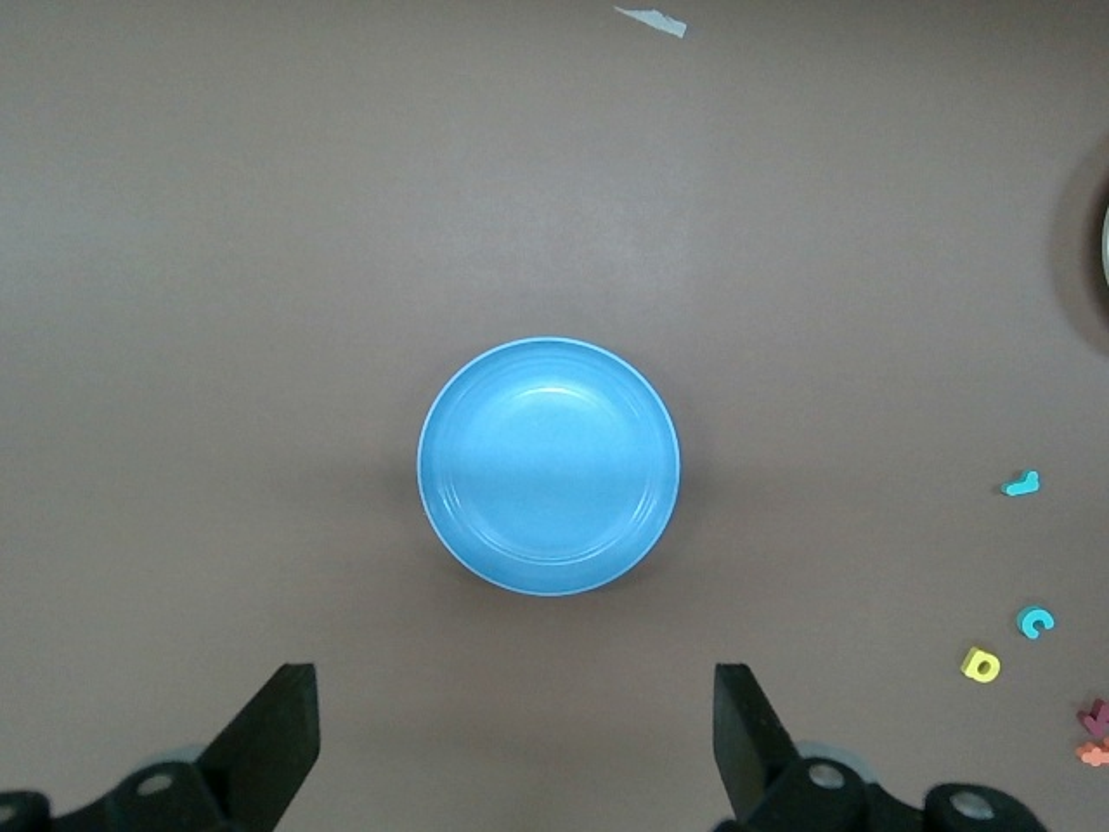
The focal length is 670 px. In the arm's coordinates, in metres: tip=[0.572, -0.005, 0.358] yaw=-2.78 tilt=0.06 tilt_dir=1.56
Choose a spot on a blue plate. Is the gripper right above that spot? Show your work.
Blue plate: pixel (548, 463)
Where the gripper would land: (557, 435)
Offset right in the image ≈ -0.007 m
Offset up in the image ≈ -0.022 m
Image right, in the arm's axes = (cos(yaw), sin(yaw)) = (cos(-2.78), sin(-2.78)) = (-0.935, -0.354)
Image up, in the arm's axes = (-sin(yaw), cos(yaw)) = (0.354, -0.935)
Move = offset right · image right + offset up · image up = -0.007 · (-0.935, -0.354) + (-0.022) · (0.354, -0.935) = (-0.001, 0.023) m
Target = tip + move = (0.572, -0.005) + (-0.001, 0.023) = (0.571, 0.018) m
Length of the move = √((-0.001)² + 0.023²) = 0.023 m
Lined up (within 0.02 m)? 0.023 ≥ 0.02, so no
